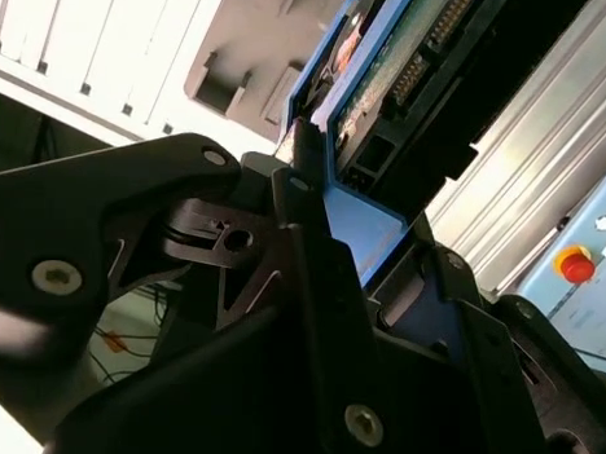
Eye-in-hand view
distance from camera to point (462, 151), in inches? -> I'd estimate 5.0 in.
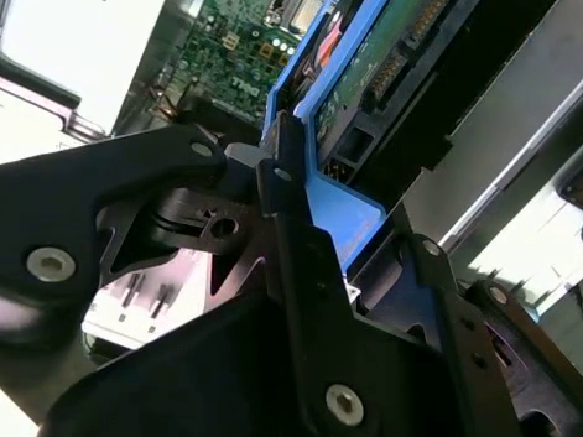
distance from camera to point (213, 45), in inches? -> I'd estimate 16.5 in.
